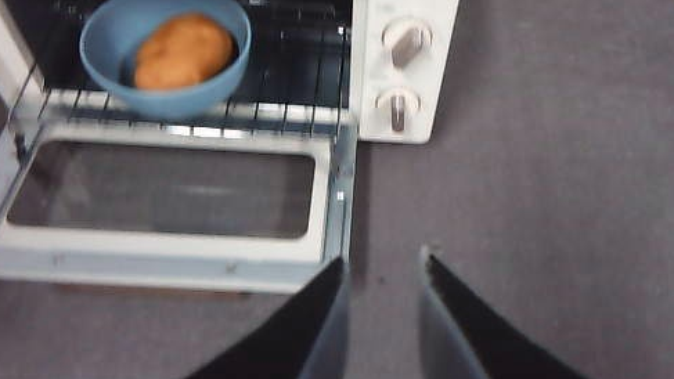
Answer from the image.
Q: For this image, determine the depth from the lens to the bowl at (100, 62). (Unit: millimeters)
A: 479 mm.
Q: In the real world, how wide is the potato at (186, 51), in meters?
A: 0.074 m.
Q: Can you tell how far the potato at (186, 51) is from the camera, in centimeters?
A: 46.5 cm.
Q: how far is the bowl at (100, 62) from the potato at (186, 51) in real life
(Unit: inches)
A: 2.8 in.
